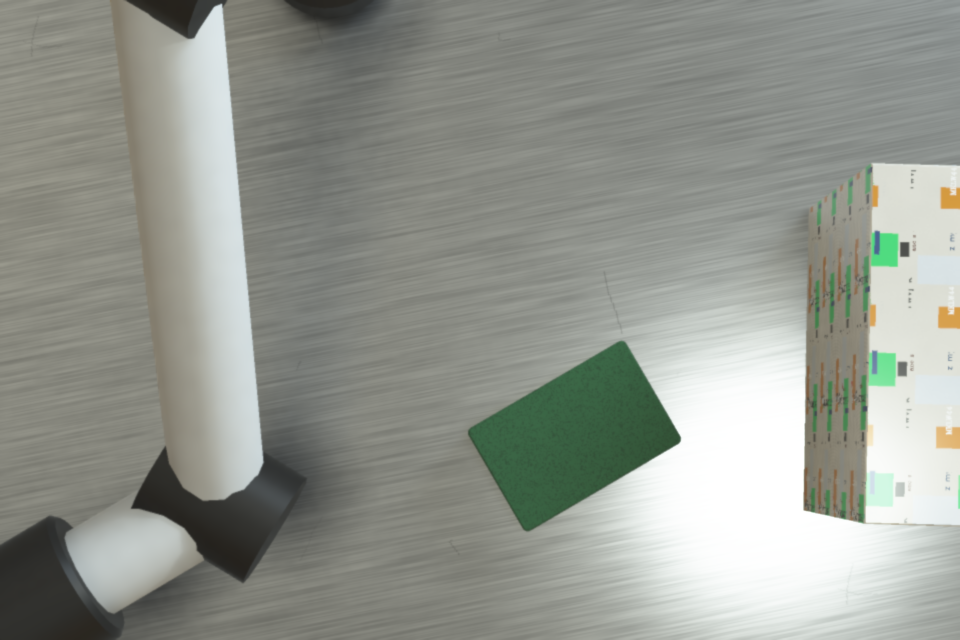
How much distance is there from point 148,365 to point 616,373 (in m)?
0.252

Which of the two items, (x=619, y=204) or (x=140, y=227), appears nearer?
(x=140, y=227)

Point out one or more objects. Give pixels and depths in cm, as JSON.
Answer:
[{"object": "box", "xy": [884, 349], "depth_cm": 109.1}]

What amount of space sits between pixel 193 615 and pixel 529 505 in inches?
7.58

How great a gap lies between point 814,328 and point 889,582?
0.477 ft

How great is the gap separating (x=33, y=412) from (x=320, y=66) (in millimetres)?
242

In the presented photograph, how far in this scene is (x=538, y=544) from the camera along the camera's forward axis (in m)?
1.299

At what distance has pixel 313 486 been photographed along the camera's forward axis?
130.1 centimetres

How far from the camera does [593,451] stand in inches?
49.72

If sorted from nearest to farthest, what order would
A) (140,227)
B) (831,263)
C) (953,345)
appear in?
(140,227)
(953,345)
(831,263)

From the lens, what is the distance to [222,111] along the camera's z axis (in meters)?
0.983

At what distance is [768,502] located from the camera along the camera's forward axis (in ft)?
4.264

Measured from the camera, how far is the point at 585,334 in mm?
1305

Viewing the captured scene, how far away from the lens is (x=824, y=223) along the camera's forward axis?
48.97 inches

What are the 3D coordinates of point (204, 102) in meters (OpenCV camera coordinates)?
(-0.110, -0.087, 0.971)

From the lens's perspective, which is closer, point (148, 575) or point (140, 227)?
point (140, 227)

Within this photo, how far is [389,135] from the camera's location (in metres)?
1.310

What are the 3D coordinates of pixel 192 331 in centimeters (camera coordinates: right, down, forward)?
(-12.3, 0.5, 104.0)
